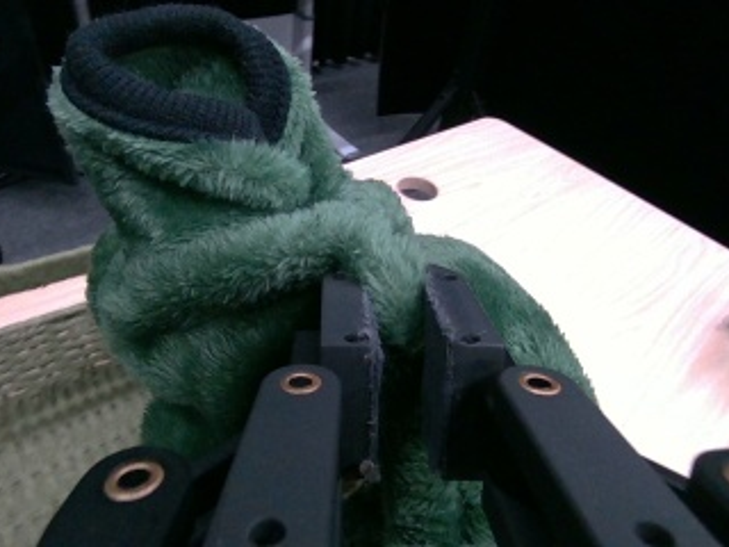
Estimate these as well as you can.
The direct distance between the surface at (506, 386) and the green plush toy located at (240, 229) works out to 5.5 centimetres.
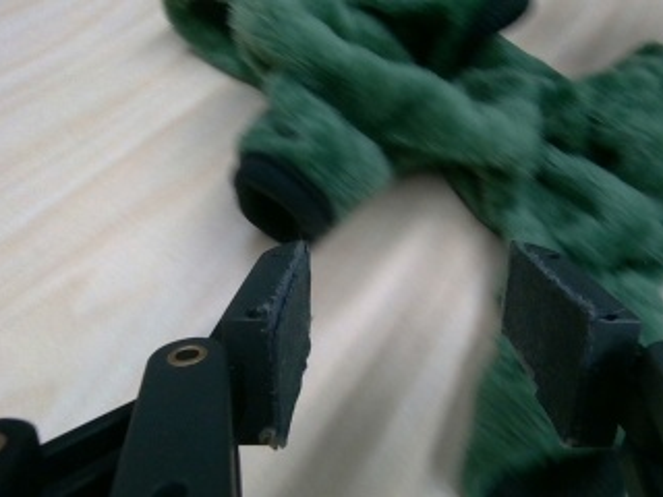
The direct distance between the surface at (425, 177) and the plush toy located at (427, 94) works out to 5.6 centimetres.
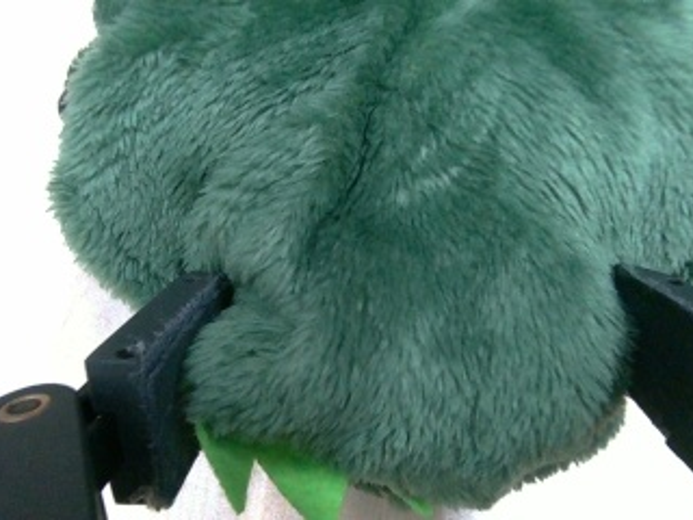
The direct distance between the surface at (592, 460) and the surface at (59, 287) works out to 16.0 centimetres.
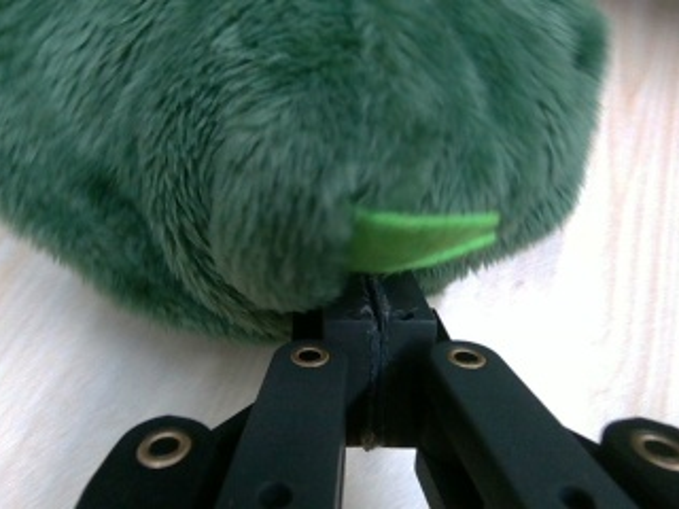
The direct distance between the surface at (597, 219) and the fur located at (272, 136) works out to 12.7 centimetres.
